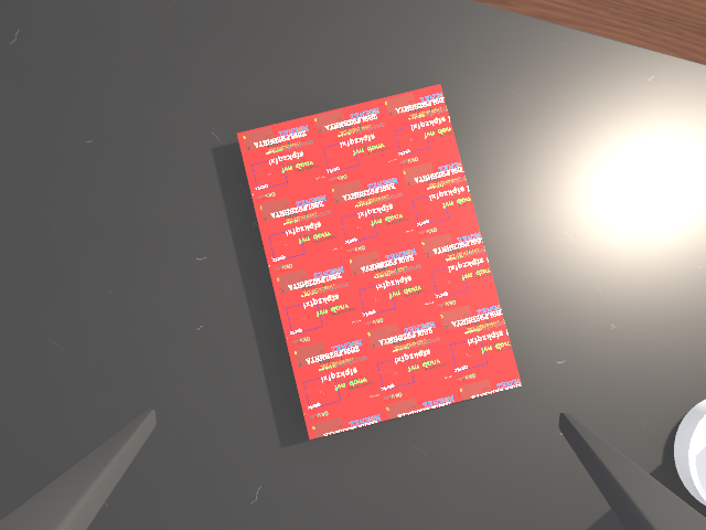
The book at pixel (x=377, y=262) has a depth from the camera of 37.6 centimetres.
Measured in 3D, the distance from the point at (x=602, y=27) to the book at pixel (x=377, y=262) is 138.0 centimetres.
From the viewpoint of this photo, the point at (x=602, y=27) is 139.2 centimetres away.
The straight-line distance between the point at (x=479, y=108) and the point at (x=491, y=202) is 7.7 centimetres.
